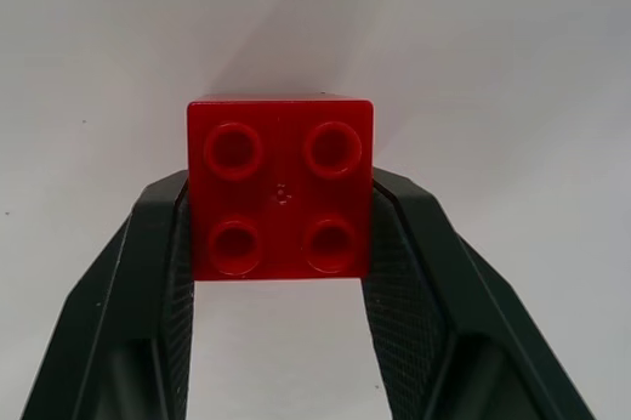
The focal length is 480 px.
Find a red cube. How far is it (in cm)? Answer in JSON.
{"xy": [280, 189], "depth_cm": 8.2}
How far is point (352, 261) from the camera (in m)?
0.083
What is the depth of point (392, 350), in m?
0.074
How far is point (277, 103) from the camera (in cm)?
8.0
